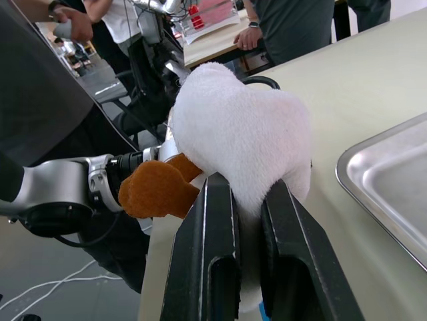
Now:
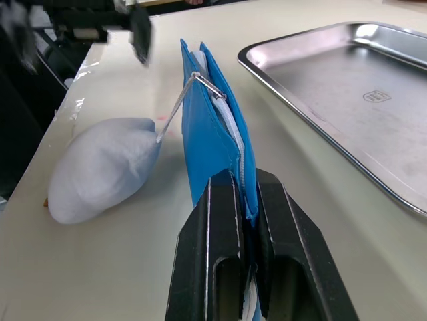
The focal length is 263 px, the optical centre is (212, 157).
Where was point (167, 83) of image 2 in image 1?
hidden
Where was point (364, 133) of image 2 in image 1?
out of view
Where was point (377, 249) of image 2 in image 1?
out of view
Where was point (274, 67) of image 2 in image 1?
[382, 175]
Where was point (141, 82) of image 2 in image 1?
hidden
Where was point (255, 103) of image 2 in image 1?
[382, 262]
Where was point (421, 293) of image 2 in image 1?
out of view
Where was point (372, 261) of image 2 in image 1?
out of view
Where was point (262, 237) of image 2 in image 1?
on the gripper
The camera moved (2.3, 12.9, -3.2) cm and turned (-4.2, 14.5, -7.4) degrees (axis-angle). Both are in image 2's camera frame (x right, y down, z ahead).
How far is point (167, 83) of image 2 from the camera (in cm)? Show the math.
Same point in image 1: hidden, so can't triangulate
Depth ≈ 32.6 cm
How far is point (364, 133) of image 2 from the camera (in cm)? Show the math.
Same point in image 1: out of view, so can't triangulate
Depth ≈ 20.7 cm
